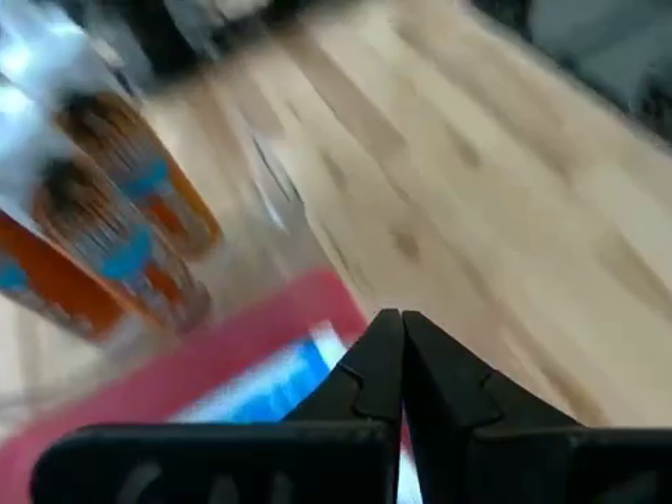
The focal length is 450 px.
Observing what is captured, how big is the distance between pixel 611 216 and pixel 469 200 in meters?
0.12

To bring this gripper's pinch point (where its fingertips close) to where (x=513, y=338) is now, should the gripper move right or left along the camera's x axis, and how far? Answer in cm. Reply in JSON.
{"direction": "right", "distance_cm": 11.9}

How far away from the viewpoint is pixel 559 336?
33.2 cm

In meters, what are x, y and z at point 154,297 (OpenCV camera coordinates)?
(-0.126, 0.032, 0.327)

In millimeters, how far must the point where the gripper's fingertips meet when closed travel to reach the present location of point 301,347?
225

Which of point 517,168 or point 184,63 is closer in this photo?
point 517,168

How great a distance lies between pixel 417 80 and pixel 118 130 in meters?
0.36

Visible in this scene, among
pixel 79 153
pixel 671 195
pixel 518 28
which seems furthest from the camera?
pixel 518 28

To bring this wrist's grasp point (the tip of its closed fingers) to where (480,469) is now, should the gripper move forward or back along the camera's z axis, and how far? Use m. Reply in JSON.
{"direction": "back", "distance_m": 0.056}

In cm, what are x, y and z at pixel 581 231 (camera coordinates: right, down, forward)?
(21.3, -1.8, 37.8)

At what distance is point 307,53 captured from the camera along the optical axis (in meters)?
0.61

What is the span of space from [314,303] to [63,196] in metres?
0.17

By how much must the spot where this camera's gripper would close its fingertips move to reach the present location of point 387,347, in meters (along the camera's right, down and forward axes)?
(-0.008, -0.003, -0.027)

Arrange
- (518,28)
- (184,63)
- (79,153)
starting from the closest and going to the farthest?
(79,153) < (518,28) < (184,63)

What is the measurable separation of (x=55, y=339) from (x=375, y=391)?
453 mm

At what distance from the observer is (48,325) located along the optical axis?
17.38 inches

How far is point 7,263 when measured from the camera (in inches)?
11.64

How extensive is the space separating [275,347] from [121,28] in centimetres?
46.1

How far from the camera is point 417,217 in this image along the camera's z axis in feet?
1.38

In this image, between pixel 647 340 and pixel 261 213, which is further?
pixel 261 213

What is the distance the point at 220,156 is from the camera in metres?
0.53

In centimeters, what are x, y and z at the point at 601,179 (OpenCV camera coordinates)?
(24.6, -6.7, 40.3)

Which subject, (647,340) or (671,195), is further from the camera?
(671,195)

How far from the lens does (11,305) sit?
0.47 m

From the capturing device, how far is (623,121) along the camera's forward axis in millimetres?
436

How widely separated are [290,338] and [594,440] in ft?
1.04

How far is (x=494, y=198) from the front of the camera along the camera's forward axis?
1.365ft
